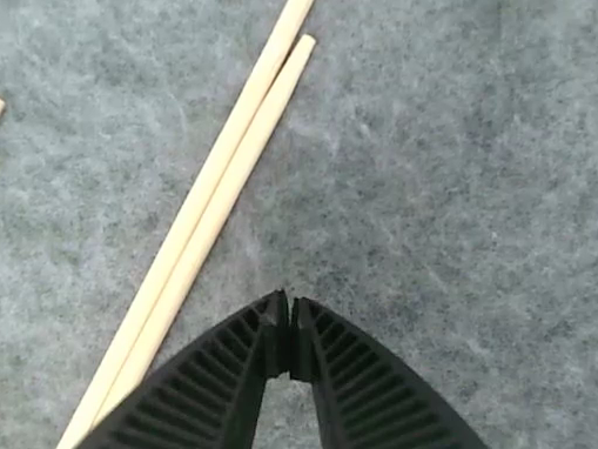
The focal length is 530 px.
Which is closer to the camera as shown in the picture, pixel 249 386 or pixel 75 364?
pixel 249 386

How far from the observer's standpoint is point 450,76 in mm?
133

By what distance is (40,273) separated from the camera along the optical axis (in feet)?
0.471

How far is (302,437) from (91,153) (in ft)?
0.300

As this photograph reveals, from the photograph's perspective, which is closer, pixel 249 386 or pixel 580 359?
pixel 249 386

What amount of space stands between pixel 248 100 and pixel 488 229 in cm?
6.9

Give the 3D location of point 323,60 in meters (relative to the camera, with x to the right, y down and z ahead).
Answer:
(0.006, -0.042, 0.136)

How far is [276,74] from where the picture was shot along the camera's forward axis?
136 millimetres

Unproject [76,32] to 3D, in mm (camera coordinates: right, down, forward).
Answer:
(-58, -51, 142)

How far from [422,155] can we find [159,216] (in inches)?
2.74

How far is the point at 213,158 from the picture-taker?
5.40 inches

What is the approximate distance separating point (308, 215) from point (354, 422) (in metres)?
0.060

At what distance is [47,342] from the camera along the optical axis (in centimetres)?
14.3

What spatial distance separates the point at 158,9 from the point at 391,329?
0.102 m

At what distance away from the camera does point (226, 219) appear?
0.138 meters

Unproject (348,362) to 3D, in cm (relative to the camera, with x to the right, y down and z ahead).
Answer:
(0.9, 2.6, 10.3)

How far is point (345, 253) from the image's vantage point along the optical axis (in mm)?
135

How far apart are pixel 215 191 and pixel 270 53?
3.8cm

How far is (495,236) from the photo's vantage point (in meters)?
0.132

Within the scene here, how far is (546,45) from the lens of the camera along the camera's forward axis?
0.430 ft
